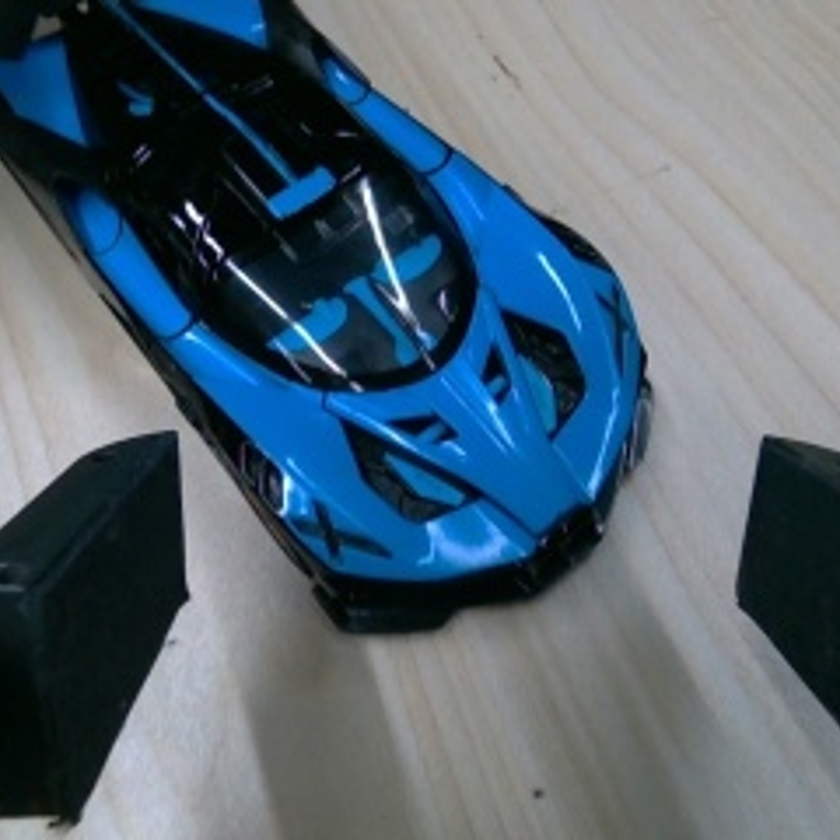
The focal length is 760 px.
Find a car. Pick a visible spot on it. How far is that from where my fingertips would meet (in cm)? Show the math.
Where the fingertips would meet: at (447, 464), depth ≈ 11.2 cm
Car: at (379, 323), depth ≈ 11.8 cm
Forward = object depth - fingertip depth = 11.8 - 11.2 = 0.6 cm
Right of the fingertips ≈ -1.0 cm
Down from the fingertips ≈ -2.1 cm
Total distance = √(forward² + right² + down²) = √(0.6² + (-1.0)² + (-2.1)²) = 2.4 cm
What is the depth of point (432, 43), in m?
0.186
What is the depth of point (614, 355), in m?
0.118
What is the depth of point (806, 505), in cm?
7.7
